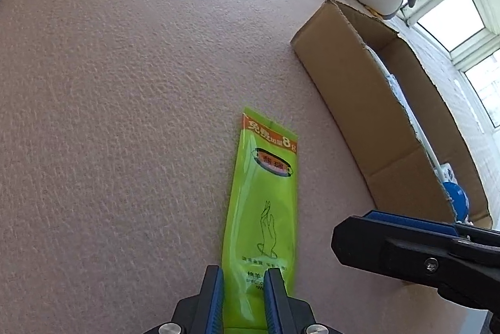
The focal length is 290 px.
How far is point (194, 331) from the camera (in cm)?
8.0
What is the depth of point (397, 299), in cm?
20.4
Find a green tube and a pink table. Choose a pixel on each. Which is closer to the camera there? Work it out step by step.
Green tube: pixel (263, 207), depth ≈ 15.4 cm
Pink table: pixel (54, 160), depth ≈ 12.1 cm
Compare the depths: 12.1 < 15.4
Answer: pink table
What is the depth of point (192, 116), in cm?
17.0
